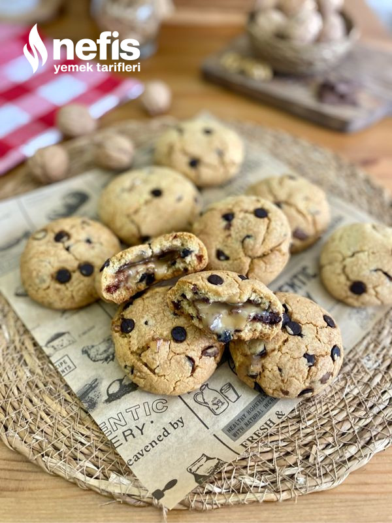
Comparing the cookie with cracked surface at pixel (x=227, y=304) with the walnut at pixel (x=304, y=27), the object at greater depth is the walnut.
